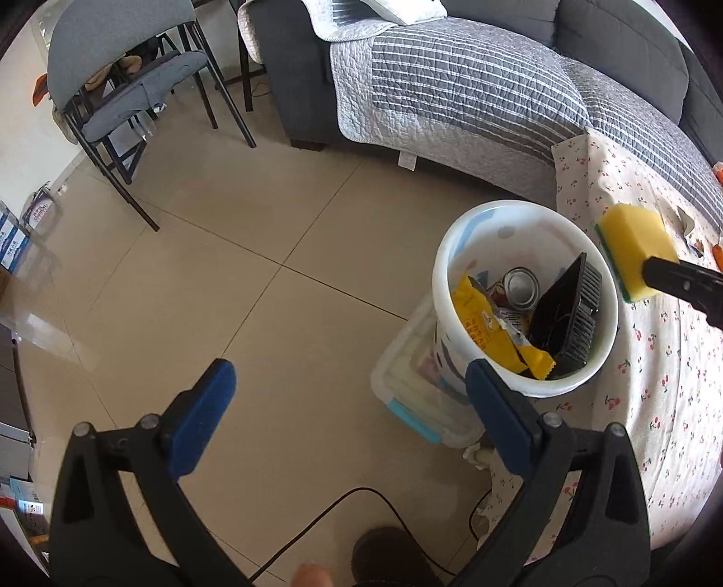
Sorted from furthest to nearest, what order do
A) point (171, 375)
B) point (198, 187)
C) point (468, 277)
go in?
point (198, 187)
point (171, 375)
point (468, 277)

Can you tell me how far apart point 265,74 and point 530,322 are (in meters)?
1.811

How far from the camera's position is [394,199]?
653 millimetres

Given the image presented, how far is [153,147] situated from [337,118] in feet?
3.718

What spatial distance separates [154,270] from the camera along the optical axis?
0.644m

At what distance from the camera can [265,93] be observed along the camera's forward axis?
1114mm

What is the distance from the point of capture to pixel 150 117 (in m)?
1.344

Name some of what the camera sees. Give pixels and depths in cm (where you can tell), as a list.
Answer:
- white trash bucket [440, 289]: 20.2 cm
- striped quilt [452, 86]: 39.9 cm
- black tray [564, 316]: 18.0 cm
- clear plastic box [416, 398]
- metal can [521, 284]: 29.1 cm
- cherry-print cloth [664, 361]

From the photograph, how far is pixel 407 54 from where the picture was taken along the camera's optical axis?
0.390 metres

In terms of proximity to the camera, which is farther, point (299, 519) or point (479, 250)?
point (299, 519)

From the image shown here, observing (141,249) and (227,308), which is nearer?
(227,308)

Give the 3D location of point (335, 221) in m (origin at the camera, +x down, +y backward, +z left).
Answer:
(-0.148, -0.641, 0.034)

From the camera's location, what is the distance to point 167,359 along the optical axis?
518 millimetres

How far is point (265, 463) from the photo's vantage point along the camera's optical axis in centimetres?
41.0

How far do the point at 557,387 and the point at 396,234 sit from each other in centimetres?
49.5

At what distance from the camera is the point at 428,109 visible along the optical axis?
470 mm

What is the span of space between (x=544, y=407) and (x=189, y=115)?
184.7 cm

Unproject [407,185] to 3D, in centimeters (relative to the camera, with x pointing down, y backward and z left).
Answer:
(-25.2, -67.3, -14.8)
